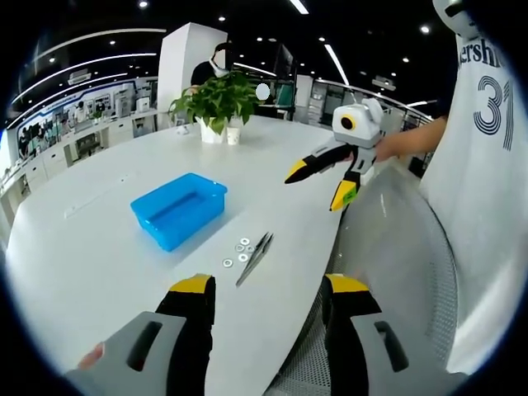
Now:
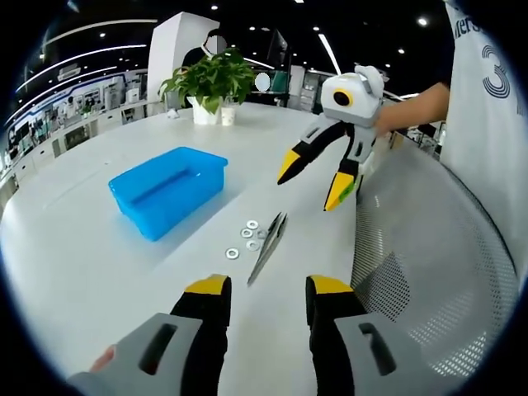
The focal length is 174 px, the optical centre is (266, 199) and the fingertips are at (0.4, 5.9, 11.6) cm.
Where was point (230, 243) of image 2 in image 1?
[226, 255]
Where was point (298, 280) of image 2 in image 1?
[280, 288]
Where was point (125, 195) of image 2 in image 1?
[144, 213]
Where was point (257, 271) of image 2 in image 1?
[243, 277]
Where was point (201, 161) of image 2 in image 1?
[206, 187]
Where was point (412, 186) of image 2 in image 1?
[390, 208]
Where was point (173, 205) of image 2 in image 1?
[184, 223]
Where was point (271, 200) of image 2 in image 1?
[263, 220]
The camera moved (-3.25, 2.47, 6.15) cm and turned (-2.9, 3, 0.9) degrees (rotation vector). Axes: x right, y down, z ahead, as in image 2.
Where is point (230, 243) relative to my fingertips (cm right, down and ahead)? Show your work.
Match in image 1: (226, 255)
Lens distortion: too large to triangulate
Depth by eye ≈ 20.2 cm
Right of the camera ≈ -4.3 cm
Down from the camera ≈ 5.3 cm
From the fingertips = (right, down, depth) - fingertips = (-4.3, 5.3, 20.2) - (0.4, 5.9, 11.6) = (-4.7, -0.6, 8.6) cm
Would the fingertips close on that exact spot? no
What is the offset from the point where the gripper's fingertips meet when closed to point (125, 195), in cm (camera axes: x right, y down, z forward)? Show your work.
Match in image 1: (144, 213)
Lens distortion: too large to triangulate
Depth by eye ≈ 21.2 cm
Right of the camera ≈ -22.5 cm
Down from the camera ≈ -0.6 cm
From the fingertips = (right, down, depth) - fingertips = (-22.5, -0.6, 21.2) - (0.4, 5.9, 11.6) = (-22.9, -6.5, 9.6) cm
Would the fingertips close on that exact spot? no
